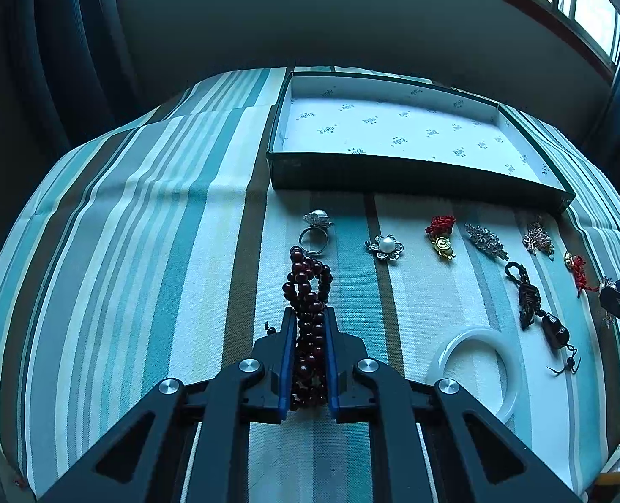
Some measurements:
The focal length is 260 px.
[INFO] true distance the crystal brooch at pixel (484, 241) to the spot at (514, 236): 4.9 centimeters
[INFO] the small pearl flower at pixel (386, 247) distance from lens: 16.5 centimeters
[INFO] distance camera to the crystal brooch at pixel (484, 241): 16.8 centimeters
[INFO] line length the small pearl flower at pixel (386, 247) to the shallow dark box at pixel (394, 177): 5.9 centimeters
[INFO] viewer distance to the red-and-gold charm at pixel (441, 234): 17.5 centimeters
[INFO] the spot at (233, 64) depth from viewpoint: 60.5 centimeters
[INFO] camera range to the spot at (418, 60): 52.1 centimeters
